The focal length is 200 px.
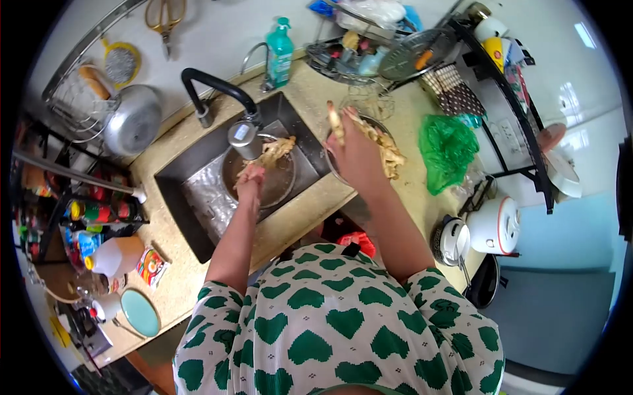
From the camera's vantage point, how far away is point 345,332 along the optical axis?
198 millimetres

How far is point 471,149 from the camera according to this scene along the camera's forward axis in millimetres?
707

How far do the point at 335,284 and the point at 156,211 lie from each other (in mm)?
607

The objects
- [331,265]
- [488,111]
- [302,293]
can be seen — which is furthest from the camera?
[488,111]

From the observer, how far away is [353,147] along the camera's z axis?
0.316 meters

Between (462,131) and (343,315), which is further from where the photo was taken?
(462,131)

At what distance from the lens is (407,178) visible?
0.732 metres

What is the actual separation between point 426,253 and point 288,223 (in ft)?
1.289

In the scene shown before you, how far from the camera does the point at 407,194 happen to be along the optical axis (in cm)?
72.5

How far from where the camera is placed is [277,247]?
588 millimetres

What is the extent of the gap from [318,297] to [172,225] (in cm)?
53.7

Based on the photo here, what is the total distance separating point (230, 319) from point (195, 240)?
1.245m

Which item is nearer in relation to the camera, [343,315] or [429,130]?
[343,315]

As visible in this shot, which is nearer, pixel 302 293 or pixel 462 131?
pixel 302 293

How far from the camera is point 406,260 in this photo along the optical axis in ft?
1.147

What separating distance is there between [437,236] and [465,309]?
0.520 m

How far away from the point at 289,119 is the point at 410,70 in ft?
1.744

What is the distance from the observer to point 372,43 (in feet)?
1.903

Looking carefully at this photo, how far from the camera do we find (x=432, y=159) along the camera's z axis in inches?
31.29

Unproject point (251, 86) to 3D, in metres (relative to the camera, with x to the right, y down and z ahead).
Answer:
(-0.260, -0.373, 0.650)

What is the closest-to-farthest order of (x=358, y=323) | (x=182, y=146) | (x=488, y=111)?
(x=358, y=323)
(x=182, y=146)
(x=488, y=111)

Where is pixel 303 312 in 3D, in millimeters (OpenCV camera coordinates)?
(-24, 157, 223)

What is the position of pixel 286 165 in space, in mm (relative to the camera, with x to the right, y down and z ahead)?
(-138, -88, 774)
